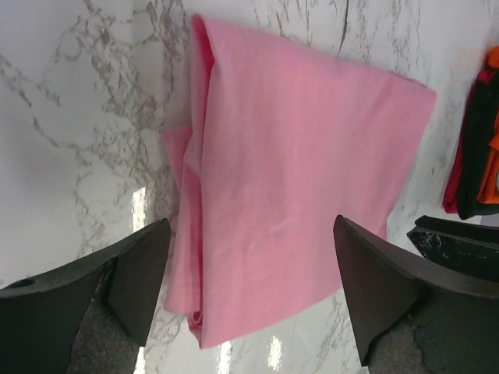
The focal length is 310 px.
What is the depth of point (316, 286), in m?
0.256
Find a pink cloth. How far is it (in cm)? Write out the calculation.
Location: (304, 136)
Edge pixels: (221, 342), (316, 52)
Size in the image = √((316 - 221)² + (342 - 52)²) = 305 px
True size ≈ 21.0 cm
Distance = focal length · true size / size in the image = 310 · 21.0 / 305 = 21.3 cm
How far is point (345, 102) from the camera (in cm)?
23.6
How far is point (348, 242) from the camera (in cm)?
12.7
